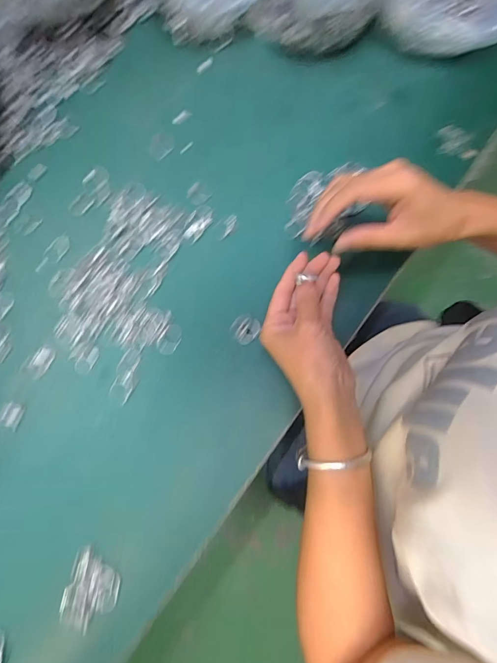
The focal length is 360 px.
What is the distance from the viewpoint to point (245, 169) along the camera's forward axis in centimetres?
40.5

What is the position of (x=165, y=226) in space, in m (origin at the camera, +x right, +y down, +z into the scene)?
(-0.092, -0.116, 0.397)

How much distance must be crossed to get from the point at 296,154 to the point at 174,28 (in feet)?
0.760

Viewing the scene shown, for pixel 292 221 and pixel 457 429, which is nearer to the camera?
pixel 457 429

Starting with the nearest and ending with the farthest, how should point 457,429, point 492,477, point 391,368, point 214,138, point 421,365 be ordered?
point 492,477, point 457,429, point 421,365, point 391,368, point 214,138

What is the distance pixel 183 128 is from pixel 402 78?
263mm

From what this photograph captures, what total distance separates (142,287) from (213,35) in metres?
0.338

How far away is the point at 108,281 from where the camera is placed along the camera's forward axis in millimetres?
381

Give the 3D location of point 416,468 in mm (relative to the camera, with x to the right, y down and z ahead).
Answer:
(104, 85, 223)

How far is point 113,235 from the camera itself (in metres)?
0.399

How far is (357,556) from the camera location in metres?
0.264

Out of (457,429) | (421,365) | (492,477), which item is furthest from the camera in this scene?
(421,365)

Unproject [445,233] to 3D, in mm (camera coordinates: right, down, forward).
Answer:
(162, -81, 294)

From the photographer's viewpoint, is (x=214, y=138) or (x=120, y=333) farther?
(x=214, y=138)

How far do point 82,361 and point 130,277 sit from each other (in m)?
0.102

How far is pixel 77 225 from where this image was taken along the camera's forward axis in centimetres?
40.7

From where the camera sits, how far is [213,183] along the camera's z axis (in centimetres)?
40.1

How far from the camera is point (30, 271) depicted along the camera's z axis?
398mm

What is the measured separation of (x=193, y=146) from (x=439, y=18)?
0.308 metres

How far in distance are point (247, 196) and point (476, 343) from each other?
27.3 centimetres

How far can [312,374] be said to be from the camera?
0.888 feet

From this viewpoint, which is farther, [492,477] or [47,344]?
[47,344]

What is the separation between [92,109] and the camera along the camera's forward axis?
443 mm
